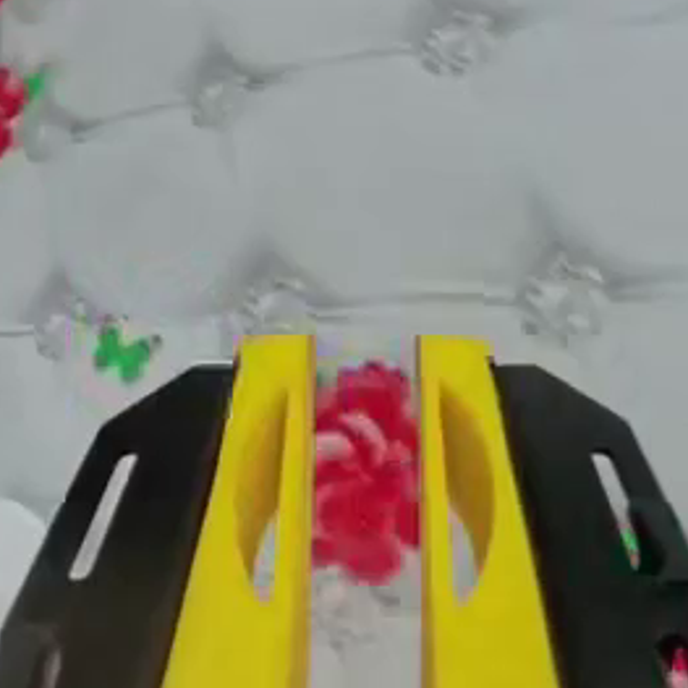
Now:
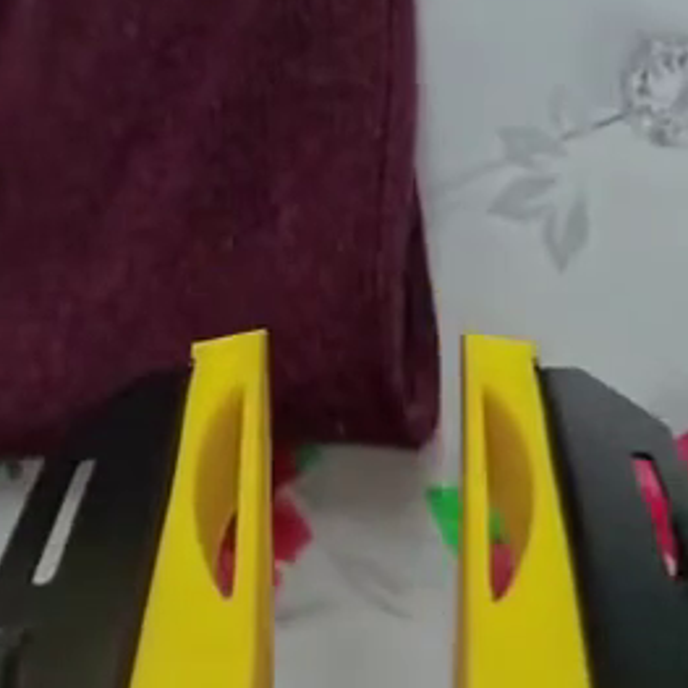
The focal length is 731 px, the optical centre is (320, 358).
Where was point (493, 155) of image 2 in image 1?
out of view
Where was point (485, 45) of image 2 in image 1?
out of view
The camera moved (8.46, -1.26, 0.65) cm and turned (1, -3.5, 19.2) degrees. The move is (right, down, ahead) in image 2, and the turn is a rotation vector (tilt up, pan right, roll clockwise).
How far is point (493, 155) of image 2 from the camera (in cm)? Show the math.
Match in image 1: out of view, so can't triangulate
Depth ≈ 22.1 cm
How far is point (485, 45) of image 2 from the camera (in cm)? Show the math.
Match in image 1: out of view, so can't triangulate
Depth ≈ 22.3 cm
